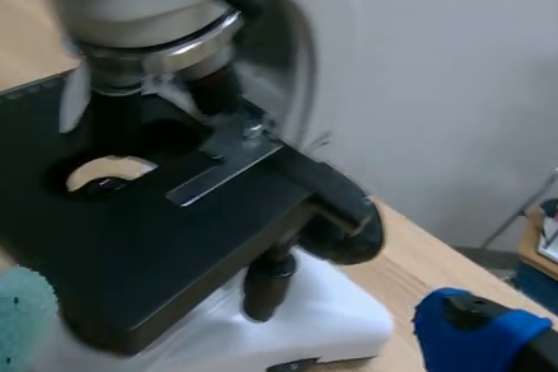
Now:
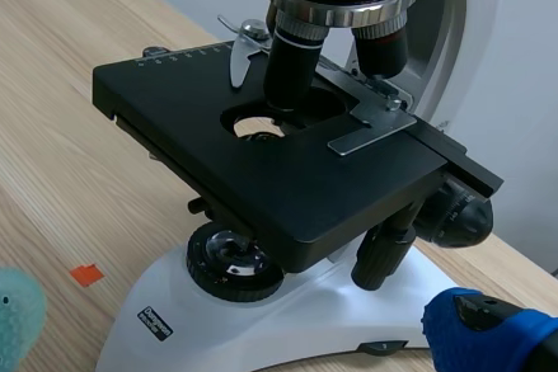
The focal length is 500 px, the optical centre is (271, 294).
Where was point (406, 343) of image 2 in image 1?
[317, 359]
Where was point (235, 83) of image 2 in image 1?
[66, 127]
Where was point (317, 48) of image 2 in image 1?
[139, 92]
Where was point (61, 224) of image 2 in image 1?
out of view
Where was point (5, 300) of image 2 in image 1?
on the gripper
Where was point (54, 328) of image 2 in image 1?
out of view
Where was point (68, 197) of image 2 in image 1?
out of view
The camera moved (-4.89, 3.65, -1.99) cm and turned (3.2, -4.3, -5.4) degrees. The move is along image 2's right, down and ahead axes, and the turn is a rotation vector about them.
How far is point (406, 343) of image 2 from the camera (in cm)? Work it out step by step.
In image 1: (317, 359)
Lens distortion: small
Without the rotation = (317, 359) rotated by (-3.2, 4.3, 5.4) degrees = (348, 394)
Disparity in x = 348 - 406 = -58 px
Pixels from centre = 348 - 271 = 77 px
Depth = (focal length * move right - pixels from centre * move ahead) / disparity = (500 * (-4.89) - 77 * (-1.99)) / (-58) = (-2445 - (-153.23)) / (-58) = -2291.77 / (-58) = 39.5 cm
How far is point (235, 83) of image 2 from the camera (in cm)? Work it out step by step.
In image 1: (66, 127)
Lens distortion: small
Without the rotation = (66, 127) rotated by (-3.2, 4.3, 5.4) degrees = (126, 145)
Disparity in x = 126 - 235 = -109 px
Pixels from centre = 126 - 271 = -145 px
Depth = (focal length * move right - pixels from centre * move ahead) / disparity = (500 * (-4.89) - (-145) * (-1.99)) / (-109) = (-2445 - 288.55) / (-109) = -2733.55 / (-109) = 25.1 cm
